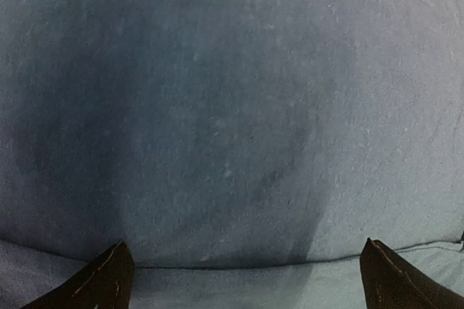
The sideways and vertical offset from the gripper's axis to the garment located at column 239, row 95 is 0.3 centimeters to the left and 5.0 centimeters up.
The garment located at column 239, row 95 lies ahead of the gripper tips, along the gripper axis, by 3.7 centimeters.
